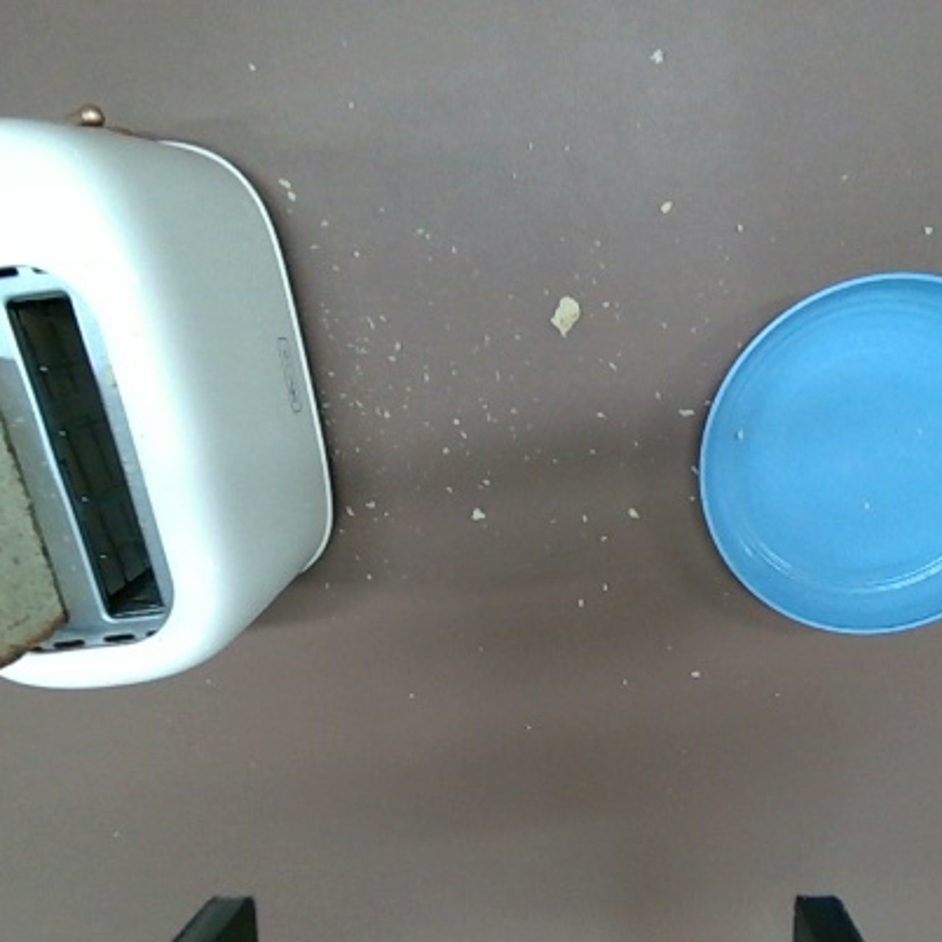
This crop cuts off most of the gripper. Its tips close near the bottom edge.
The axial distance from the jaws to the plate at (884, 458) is fourteen inches.
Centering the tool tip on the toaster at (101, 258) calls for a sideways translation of seven inches to the left.
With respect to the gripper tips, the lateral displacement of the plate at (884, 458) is seven inches to the right.
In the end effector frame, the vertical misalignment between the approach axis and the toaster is six inches up.
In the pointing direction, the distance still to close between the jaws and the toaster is seven inches.
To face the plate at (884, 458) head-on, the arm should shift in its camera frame up.
